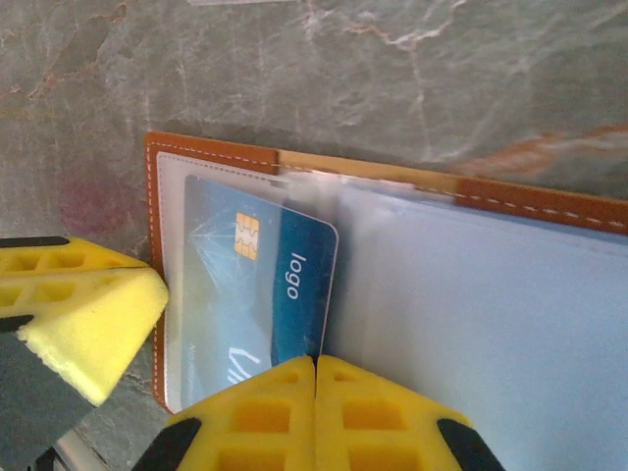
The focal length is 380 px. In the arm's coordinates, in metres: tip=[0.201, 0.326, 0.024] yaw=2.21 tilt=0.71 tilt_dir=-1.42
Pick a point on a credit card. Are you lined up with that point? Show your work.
Credit card: pixel (250, 285)
Where the gripper would land if it went straight down: (337, 364)
Error right in the image: about -0.021 m
Error up in the image: about 0.019 m
Image right, in the arm's axes = (cos(yaw), sin(yaw)) = (cos(2.21), sin(2.21)) = (-0.597, 0.803)
Image up, in the arm's axes = (-sin(yaw), cos(yaw)) = (-0.803, -0.597)
Move = error right * image right + error up * image up = -0.021 * (-0.597, 0.803) + 0.019 * (-0.803, -0.597) = (-0.003, -0.028) m
Target = tip + move = (0.201, 0.326) + (-0.003, -0.028) = (0.198, 0.298) m
Distance to move = sqrt((-0.003)^2 + (-0.028)^2) = 0.028 m
Lined up (within 0.02 m)? 0.028 >= 0.02, so no
